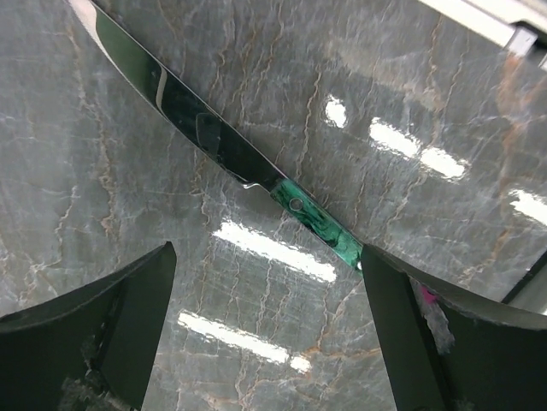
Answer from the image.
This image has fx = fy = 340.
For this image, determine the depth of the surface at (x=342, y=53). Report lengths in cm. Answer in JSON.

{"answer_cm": 13.9}

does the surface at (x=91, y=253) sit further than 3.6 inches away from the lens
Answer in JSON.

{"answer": true}

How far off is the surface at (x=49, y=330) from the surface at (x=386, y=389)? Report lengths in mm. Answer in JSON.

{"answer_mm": 199}

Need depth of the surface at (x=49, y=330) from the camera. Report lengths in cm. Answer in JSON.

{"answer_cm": 6.6}

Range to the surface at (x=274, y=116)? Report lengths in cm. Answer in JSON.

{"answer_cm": 14.9}

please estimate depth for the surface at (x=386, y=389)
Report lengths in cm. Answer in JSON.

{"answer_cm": 20.3}

